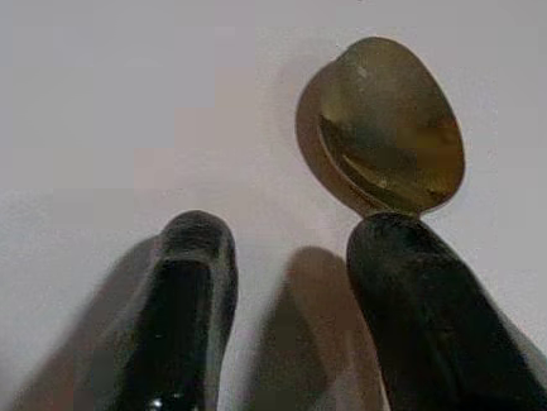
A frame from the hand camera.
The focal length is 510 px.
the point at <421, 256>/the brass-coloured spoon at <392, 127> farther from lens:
the brass-coloured spoon at <392, 127>
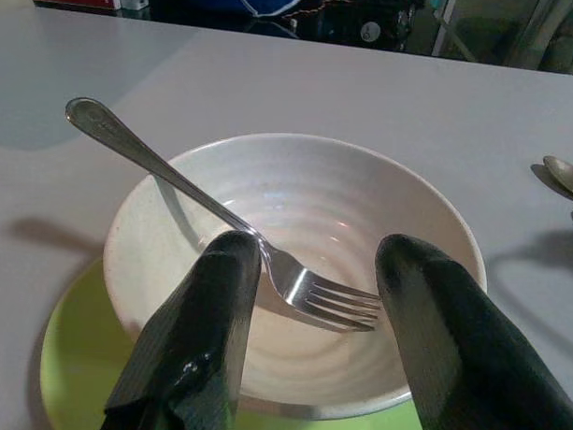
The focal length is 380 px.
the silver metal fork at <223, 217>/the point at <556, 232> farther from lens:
the point at <556, 232>
